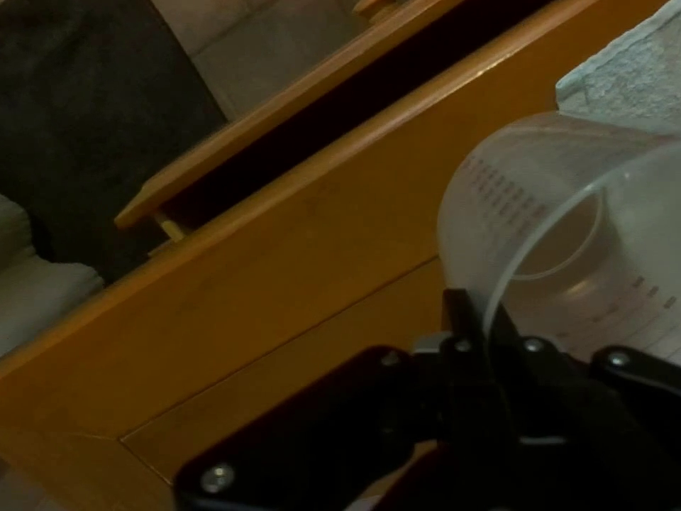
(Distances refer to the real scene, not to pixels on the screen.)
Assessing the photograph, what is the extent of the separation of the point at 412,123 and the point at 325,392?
0.214 meters

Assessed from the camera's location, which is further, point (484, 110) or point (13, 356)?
point (13, 356)

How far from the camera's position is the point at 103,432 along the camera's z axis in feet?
1.264

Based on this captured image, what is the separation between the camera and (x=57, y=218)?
4.194 ft

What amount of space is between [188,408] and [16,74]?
109.2 centimetres

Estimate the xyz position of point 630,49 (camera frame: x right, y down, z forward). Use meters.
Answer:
(0.154, -0.110, 0.267)

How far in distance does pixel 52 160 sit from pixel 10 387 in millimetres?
1003

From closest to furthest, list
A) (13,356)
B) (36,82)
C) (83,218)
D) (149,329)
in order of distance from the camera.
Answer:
(149,329) → (13,356) → (36,82) → (83,218)

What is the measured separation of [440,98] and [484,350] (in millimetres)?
196

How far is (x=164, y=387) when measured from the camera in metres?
0.367

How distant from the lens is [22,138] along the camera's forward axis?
1.215 meters

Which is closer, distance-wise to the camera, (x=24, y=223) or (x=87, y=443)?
(x=87, y=443)

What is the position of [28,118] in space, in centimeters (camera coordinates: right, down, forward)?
(-67.9, -30.1, 119.6)

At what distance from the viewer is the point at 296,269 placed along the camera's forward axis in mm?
329

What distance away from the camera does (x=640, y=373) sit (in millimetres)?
110

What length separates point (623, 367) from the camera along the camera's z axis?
11.2 cm

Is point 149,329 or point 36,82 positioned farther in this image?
point 36,82

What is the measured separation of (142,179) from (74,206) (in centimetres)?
17.9

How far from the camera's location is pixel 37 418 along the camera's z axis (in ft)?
1.251

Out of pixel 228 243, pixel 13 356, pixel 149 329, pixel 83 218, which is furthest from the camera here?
pixel 83 218

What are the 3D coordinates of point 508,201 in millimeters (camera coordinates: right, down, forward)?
(53, -17, 162)

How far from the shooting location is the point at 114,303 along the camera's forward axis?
13.50 inches

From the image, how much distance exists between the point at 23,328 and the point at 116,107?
1.632 ft
